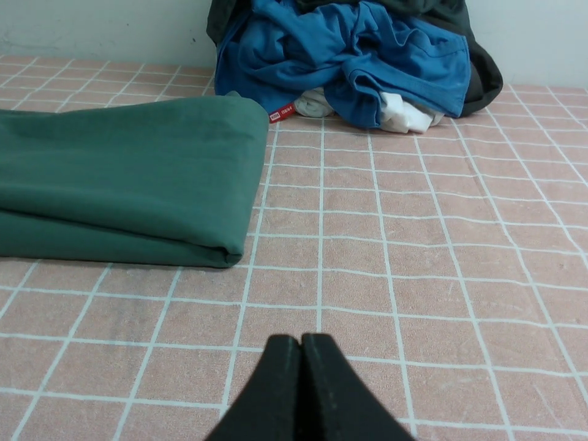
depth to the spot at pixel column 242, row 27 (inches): 23.5
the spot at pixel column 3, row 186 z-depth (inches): 15.2
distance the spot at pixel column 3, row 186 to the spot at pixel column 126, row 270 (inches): 4.2
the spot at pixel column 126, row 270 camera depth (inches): 14.6
